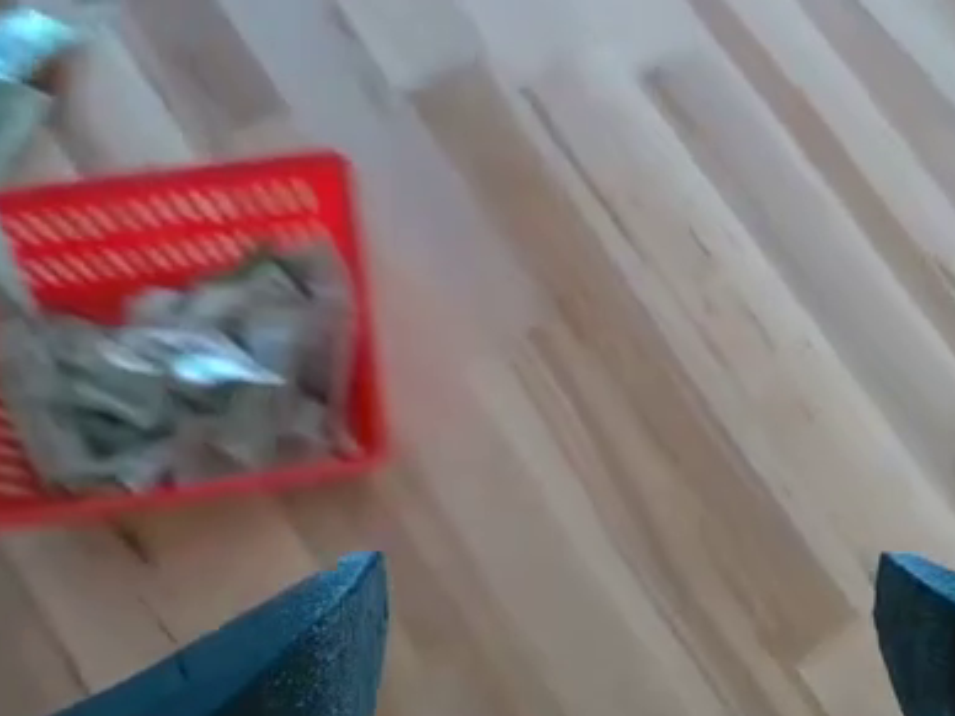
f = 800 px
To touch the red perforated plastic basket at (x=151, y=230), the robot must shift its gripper 16.3 cm left, 2.7 cm up and 20.4 cm forward.
